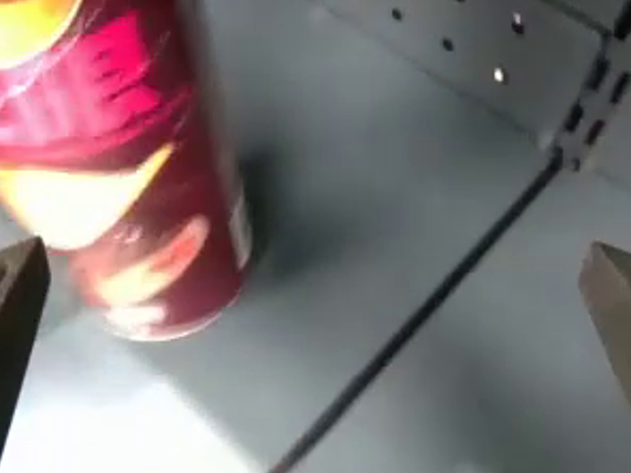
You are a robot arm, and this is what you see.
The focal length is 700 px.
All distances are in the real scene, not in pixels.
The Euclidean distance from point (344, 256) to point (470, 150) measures seventy millimetres.
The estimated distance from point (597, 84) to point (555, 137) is thirty-two millimetres.
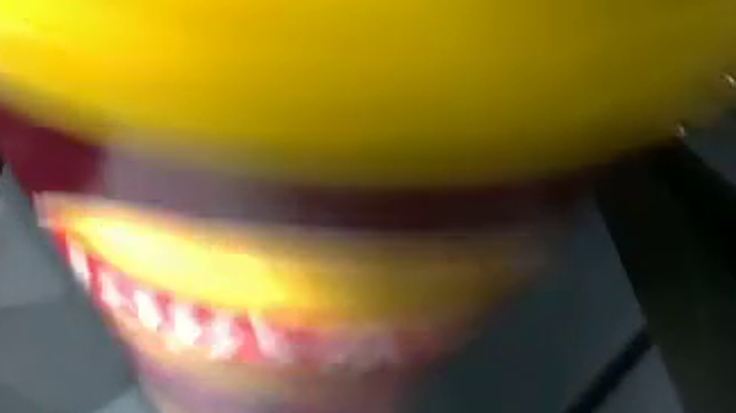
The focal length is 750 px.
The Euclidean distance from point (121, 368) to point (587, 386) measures one hundred fifty-one millimetres.
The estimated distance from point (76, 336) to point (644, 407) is one hundred eighty-three millimetres.
